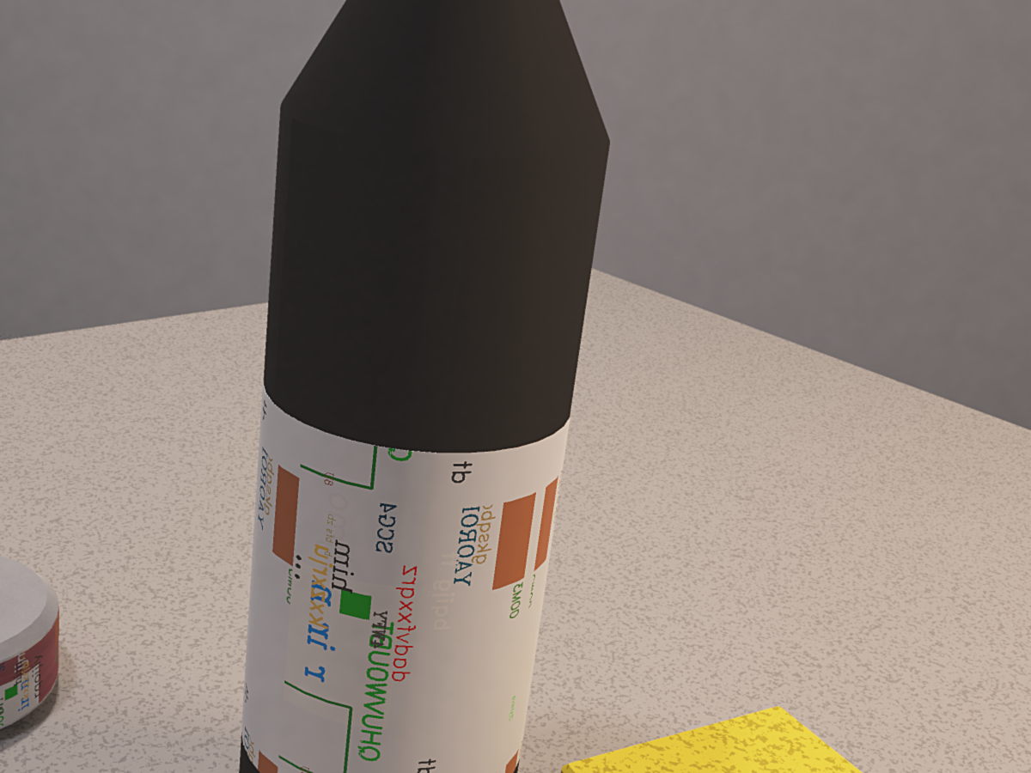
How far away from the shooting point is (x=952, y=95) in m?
2.847

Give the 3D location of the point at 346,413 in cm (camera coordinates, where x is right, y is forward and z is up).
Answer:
(-4.3, 34.7, -0.7)

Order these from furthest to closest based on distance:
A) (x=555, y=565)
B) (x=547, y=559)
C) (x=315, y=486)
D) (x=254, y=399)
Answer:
(x=254, y=399) → (x=555, y=565) → (x=547, y=559) → (x=315, y=486)

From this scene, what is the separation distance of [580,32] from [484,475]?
2537mm

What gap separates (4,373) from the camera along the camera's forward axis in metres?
0.770

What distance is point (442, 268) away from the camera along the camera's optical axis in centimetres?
33.1

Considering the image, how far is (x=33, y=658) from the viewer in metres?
0.467

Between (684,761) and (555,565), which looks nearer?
(684,761)

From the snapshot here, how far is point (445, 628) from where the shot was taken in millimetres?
368

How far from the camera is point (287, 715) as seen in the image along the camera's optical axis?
38.5cm

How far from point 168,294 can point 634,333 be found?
6.985ft

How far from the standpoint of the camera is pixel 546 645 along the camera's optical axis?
0.565m

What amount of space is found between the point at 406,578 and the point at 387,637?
1.9 centimetres

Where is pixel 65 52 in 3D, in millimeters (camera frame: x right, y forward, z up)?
(-915, 2754, 679)

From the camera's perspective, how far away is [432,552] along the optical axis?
14.10 inches

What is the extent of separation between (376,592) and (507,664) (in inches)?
1.96

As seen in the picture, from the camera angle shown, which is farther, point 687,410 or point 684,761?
point 687,410

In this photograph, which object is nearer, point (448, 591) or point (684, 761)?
point (448, 591)

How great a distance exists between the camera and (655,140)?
2.858 meters

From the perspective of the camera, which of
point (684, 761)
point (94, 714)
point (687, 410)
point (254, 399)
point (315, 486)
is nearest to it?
point (315, 486)

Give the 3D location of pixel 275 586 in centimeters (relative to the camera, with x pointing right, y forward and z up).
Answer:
(-6.7, 37.7, -5.6)

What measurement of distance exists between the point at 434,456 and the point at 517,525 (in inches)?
1.41

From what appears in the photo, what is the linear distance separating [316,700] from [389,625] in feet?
0.112
